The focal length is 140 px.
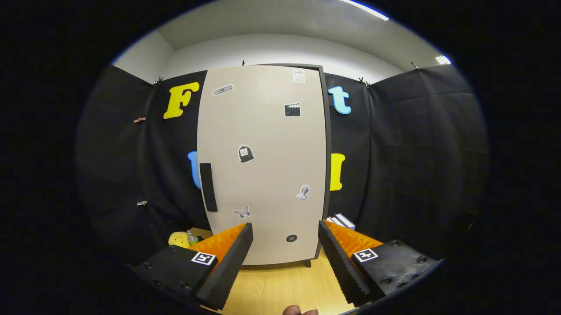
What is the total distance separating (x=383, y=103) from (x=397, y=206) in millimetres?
857

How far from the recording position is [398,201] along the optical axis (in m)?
0.668

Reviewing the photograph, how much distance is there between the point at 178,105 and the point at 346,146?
119.3cm

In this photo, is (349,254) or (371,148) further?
(371,148)

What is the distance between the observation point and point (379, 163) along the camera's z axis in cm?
83.8

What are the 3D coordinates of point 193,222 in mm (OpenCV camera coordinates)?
(-648, 528, 748)

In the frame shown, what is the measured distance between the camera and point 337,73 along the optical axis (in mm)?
864

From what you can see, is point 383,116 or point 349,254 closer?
point 349,254

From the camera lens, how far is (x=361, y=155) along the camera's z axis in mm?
880

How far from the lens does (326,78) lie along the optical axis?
0.838m

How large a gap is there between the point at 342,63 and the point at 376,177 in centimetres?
112.7

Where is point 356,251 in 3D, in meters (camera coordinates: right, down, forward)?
(0.054, 0.080, 0.071)

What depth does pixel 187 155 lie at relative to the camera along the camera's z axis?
2.393 ft

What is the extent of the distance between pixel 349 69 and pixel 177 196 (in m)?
1.753

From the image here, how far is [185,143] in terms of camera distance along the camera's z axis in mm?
722

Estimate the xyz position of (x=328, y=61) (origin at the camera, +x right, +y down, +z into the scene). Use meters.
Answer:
(0.372, -0.952, 0.864)

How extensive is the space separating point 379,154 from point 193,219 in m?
1.427

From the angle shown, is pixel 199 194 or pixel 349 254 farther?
pixel 199 194

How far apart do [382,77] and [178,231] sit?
95.76 inches

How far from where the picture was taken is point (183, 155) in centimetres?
72.4

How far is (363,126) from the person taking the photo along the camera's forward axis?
2.850ft
